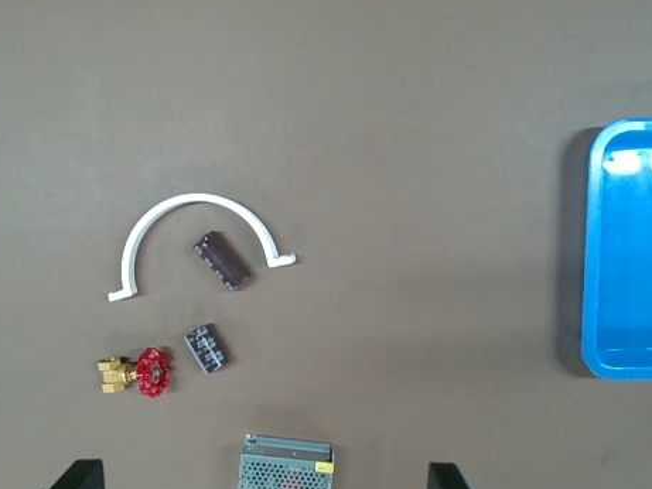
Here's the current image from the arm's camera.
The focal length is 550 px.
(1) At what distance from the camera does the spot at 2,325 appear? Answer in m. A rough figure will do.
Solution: 0.58 m.
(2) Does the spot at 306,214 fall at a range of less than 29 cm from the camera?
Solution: No.
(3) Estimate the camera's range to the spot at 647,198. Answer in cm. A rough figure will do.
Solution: 59 cm.
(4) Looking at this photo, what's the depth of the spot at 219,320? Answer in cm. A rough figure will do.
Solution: 59 cm.
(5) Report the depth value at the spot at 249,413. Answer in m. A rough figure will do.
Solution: 0.59 m.
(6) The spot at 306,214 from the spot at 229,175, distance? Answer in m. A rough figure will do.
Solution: 0.09 m.
